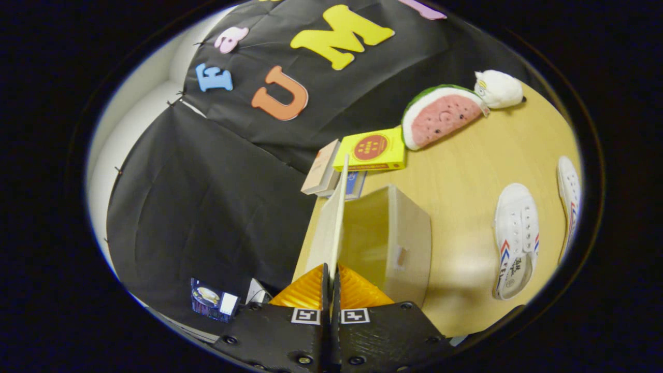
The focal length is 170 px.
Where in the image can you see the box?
(399, 243)

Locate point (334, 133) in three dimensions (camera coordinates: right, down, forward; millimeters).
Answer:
(-10, -339, 841)

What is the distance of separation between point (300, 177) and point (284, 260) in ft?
2.154

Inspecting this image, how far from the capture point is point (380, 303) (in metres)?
0.078

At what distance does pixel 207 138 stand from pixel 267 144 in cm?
44.5

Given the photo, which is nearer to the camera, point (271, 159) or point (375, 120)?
point (375, 120)

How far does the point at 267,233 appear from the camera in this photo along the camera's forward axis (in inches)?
37.43

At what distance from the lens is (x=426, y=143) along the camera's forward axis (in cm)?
43.0

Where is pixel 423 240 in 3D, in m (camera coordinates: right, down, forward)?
(0.159, 0.106, 0.260)

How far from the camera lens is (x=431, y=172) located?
16.09 inches

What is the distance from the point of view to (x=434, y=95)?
31.0 cm

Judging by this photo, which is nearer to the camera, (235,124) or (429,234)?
(429,234)

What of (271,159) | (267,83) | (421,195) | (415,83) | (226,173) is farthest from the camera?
(271,159)

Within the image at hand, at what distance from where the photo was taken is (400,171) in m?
0.511

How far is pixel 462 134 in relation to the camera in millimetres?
364

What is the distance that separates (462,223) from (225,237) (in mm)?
1105

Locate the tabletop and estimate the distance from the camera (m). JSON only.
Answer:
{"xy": [466, 155], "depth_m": 0.332}

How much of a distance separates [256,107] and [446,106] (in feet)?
3.127

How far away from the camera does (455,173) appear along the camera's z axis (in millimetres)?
342
